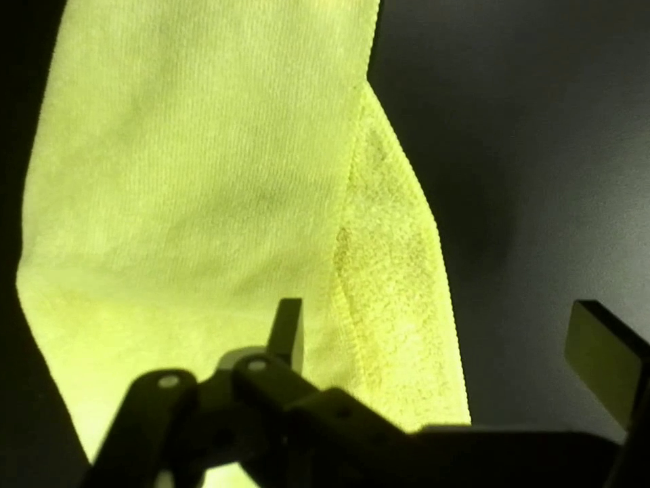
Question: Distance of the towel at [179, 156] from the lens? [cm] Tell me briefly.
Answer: The camera is separated from the towel at [179, 156] by 20.7 cm.

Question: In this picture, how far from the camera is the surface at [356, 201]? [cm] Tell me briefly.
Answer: From the viewpoint of this photo, the surface at [356, 201] is 20.7 cm away.

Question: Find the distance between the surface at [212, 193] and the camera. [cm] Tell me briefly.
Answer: The depth of the surface at [212, 193] is 20.9 cm.

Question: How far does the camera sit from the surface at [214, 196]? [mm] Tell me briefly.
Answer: The distance between the lens and the surface at [214, 196] is 209 mm.

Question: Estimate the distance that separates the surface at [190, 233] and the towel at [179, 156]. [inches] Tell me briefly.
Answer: Measured in 3D, the distance from the surface at [190, 233] to the towel at [179, 156] is 1.3 in.

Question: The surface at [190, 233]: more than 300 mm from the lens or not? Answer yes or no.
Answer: No.

